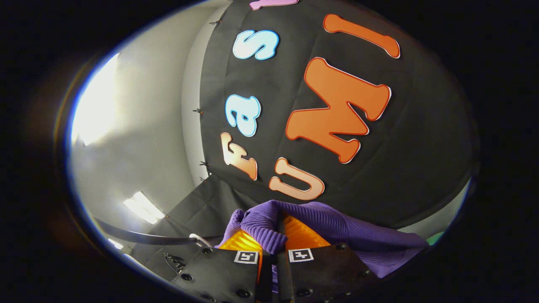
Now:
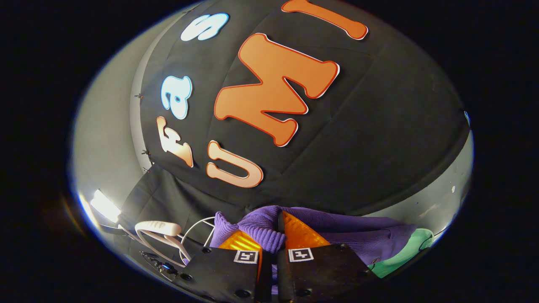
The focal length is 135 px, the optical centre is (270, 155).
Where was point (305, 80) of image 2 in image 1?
[365, 104]
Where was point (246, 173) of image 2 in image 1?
[308, 187]
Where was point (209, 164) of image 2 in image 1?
[274, 178]
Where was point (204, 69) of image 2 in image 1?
[271, 91]
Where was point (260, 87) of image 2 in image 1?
[328, 111]
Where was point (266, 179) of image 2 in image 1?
[326, 192]
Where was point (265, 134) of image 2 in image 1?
[332, 152]
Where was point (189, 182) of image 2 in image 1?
[246, 193]
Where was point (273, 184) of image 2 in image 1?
[332, 197]
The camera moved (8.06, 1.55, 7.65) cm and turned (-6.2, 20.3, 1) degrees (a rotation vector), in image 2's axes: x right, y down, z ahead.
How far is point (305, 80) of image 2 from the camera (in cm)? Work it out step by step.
Match in image 1: (365, 104)
Lens distortion: too large to triangulate
Estimated depth ≈ 35.9 cm
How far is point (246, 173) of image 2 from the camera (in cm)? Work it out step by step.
Match in image 1: (308, 187)
Lens distortion: too large to triangulate
Estimated depth ≈ 69.5 cm
